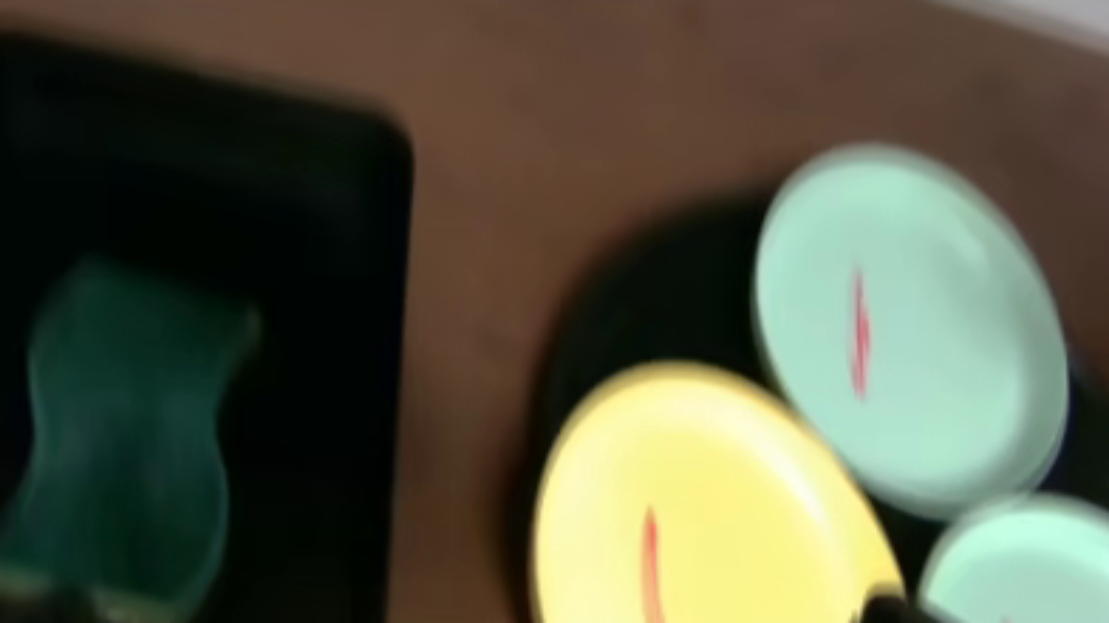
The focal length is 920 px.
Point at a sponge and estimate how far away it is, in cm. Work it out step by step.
Position in the image: (114, 434)
Opposite edges: (31, 426), (227, 482)
Span in pixels = √((227 − 31)² + (482 − 426)²) = 204 px
True span ≈ 6.7 cm
Distance from the camera = focal length × true span ÷ span in pixels = 920 × 6.7 ÷ 204 = 30.2 cm
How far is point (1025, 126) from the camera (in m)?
0.627
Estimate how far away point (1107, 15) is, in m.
0.704
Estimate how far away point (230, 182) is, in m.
0.391
